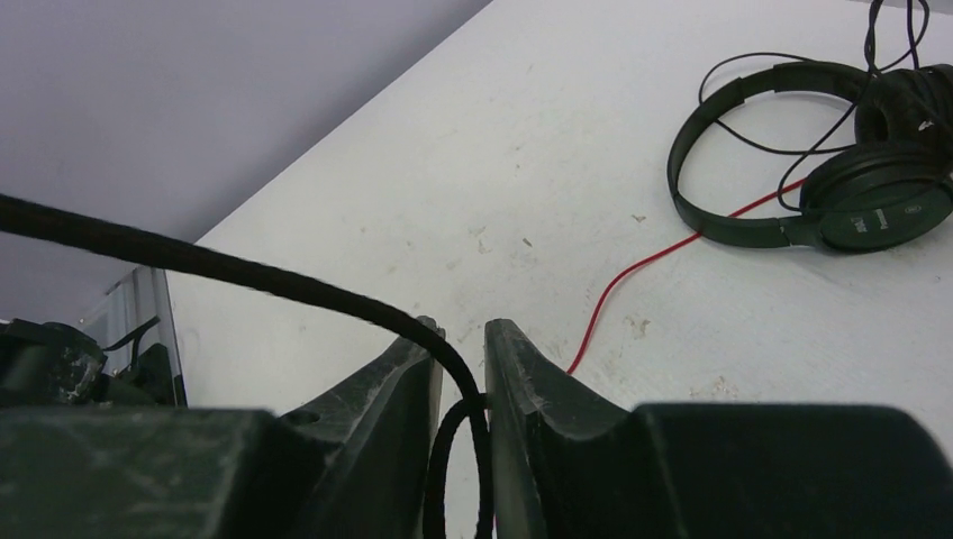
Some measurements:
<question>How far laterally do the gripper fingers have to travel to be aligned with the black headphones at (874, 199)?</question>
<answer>Right: 0.222 m.</answer>
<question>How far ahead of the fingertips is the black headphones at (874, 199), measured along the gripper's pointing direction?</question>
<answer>0.115 m.</answer>
